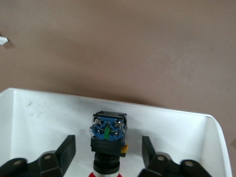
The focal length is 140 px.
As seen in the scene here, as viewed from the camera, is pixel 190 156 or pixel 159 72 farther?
pixel 159 72

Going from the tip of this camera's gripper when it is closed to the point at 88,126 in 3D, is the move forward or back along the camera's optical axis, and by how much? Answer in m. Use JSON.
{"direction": "forward", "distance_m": 0.043}

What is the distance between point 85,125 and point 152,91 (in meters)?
0.16

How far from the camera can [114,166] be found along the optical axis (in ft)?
0.55

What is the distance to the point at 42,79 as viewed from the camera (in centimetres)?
34.7

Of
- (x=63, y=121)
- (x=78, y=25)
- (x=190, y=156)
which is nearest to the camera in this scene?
(x=190, y=156)

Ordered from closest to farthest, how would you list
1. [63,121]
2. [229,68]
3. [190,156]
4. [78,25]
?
[190,156] < [63,121] < [229,68] < [78,25]

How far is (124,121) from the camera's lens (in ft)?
0.58

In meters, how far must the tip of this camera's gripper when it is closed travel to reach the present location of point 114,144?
0.006

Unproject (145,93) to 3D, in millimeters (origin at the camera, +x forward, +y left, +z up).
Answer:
(308, -57, -9)

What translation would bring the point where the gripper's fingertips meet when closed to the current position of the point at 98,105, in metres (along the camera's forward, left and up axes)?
(0.037, 0.017, 0.037)

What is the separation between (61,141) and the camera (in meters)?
0.21

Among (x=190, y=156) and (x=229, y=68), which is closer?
(x=190, y=156)

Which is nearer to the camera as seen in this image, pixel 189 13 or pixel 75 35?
pixel 189 13

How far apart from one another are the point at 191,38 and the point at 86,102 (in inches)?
9.52

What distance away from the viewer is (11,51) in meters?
0.36

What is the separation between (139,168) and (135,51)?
0.22 m

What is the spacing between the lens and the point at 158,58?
298mm

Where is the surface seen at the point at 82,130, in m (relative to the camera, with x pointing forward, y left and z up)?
(0.209, 0.054, -0.060)

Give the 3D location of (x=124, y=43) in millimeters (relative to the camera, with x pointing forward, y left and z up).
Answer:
(308, -13, 98)

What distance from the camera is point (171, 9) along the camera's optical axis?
11.31 inches

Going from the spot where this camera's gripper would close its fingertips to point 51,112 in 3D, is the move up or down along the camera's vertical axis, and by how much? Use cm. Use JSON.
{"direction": "up", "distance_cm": 2.5}

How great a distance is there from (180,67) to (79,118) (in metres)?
0.22

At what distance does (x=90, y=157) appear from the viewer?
211 millimetres

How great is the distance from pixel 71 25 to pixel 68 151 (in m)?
0.29

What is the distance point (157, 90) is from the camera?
30.3 centimetres

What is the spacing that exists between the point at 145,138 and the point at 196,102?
202mm
